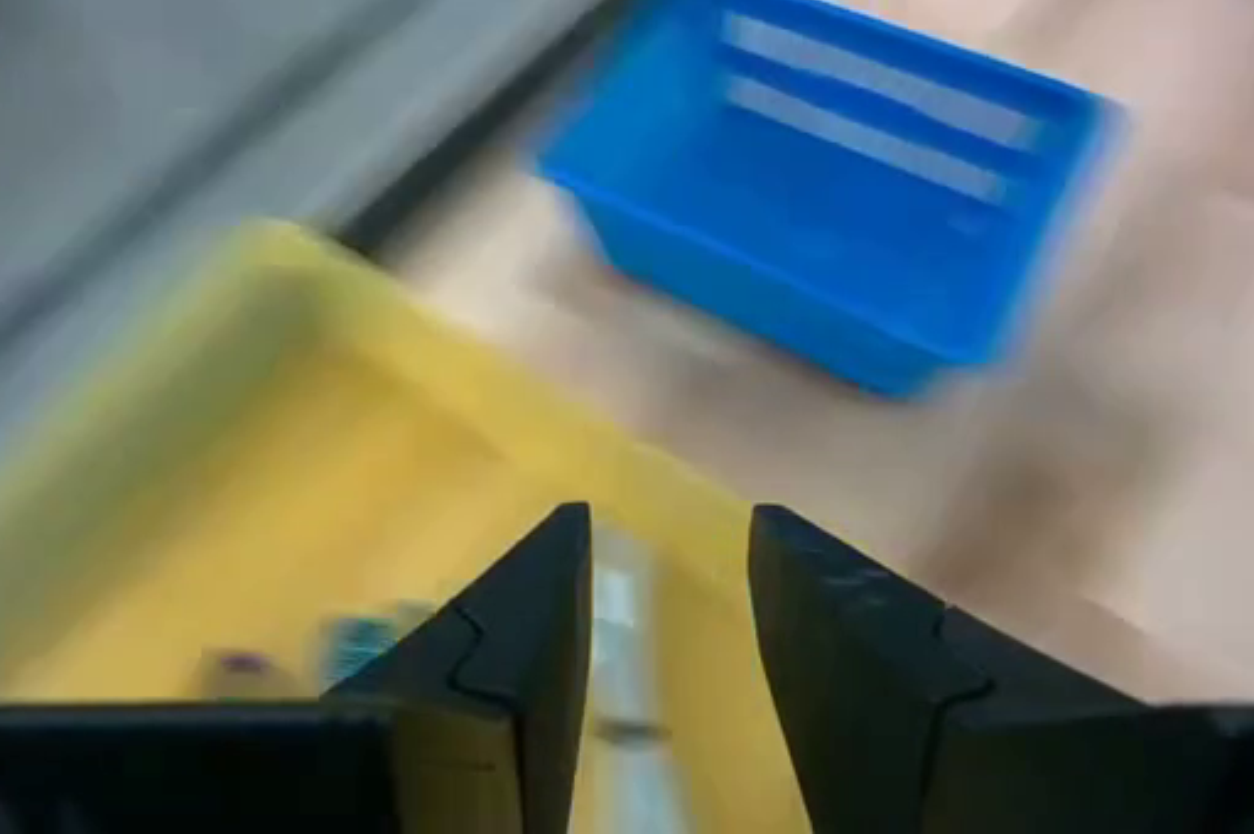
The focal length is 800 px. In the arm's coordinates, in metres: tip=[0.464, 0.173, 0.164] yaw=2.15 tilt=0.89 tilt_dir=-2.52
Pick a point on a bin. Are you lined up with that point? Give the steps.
Bin: at (276, 418)
Spot straight below the gripper: (663, 719)
Gap right in the picture: about -0.135 m
Gap up in the picture: about 0.102 m
Picture right, in the arm's axes = (cos(yaw), sin(yaw)) = (cos(2.15), sin(2.15)) = (-0.547, 0.837)
Picture up, in the arm's axes = (-sin(yaw), cos(yaw)) = (-0.837, -0.547)
Move = gap right * picture right + gap up * picture up = -0.135 * (-0.547, 0.837) + 0.102 * (-0.837, -0.547) = (-0.012, -0.169) m
Goal = tip + move = (0.464, 0.173) + (-0.012, -0.169) = (0.452, 0.004) m
Length of the move = sqrt((-0.012)^2 + (-0.169)^2) = 0.169 m
Lined up (within 0.02 m)? 0.169 >= 0.02, so no
